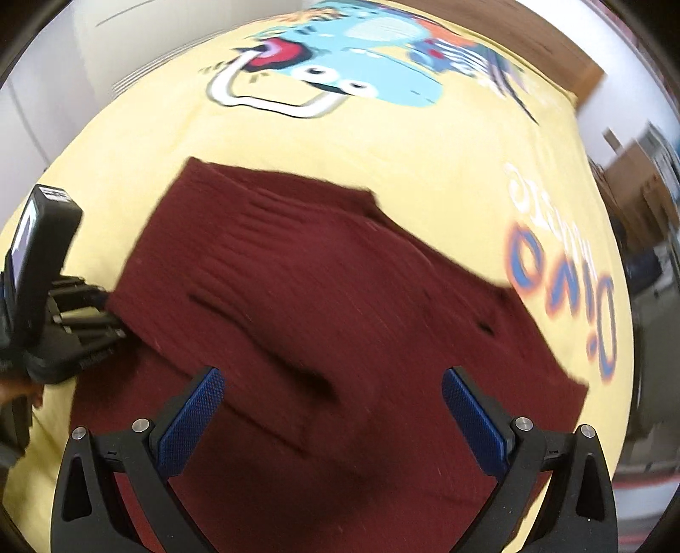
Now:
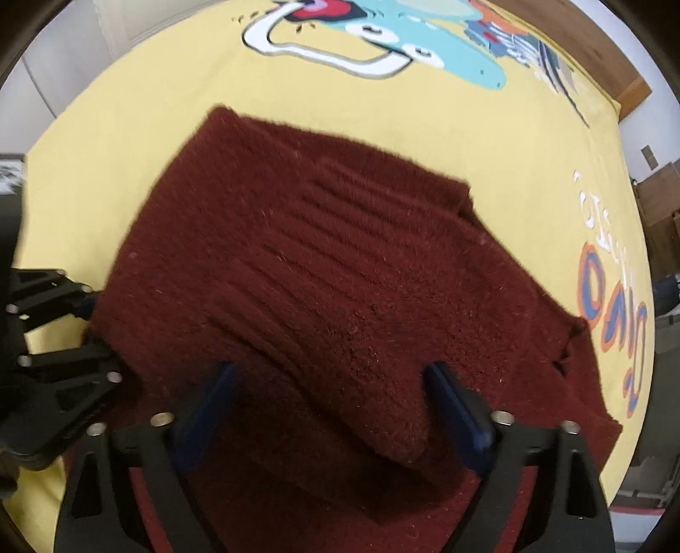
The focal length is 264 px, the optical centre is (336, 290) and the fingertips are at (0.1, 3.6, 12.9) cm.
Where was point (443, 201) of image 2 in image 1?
[350, 205]
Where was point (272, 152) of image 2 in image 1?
[226, 187]
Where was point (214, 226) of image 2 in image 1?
[190, 237]
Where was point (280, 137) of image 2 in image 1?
[233, 176]
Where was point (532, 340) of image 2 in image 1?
[446, 304]
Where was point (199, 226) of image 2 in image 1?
[180, 239]
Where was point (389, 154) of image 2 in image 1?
[310, 178]
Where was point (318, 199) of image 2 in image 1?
[254, 213]
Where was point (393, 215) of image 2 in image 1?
[304, 217]
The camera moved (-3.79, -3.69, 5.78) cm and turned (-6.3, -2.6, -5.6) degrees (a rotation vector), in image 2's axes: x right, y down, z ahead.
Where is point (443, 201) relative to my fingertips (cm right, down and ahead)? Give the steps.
Same point in image 1: (350, 205)
Lens distortion: too large to triangulate
Estimated depth ≈ 14.9 cm
Right of the camera ≈ 6.7 cm
Down from the camera ≈ -5.6 cm
From the fingertips = (right, down, depth) - fingertips = (6.7, -5.6, 14.9) - (0.1, 3.6, 12.9) = (6.6, -9.2, 2.0) cm
Between the fingers? no
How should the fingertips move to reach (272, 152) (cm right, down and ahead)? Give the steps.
Same point in image 1: (226, 187)
Lens distortion: too large to triangulate
Estimated depth ≈ 14.5 cm
Right of the camera ≈ -4.0 cm
Down from the camera ≈ -8.6 cm
From the fingertips = (right, down, depth) - fingertips = (-4.0, -8.6, 14.5) - (0.1, 3.6, 12.9) = (-4.1, -12.2, 1.6) cm
Between the fingers? no
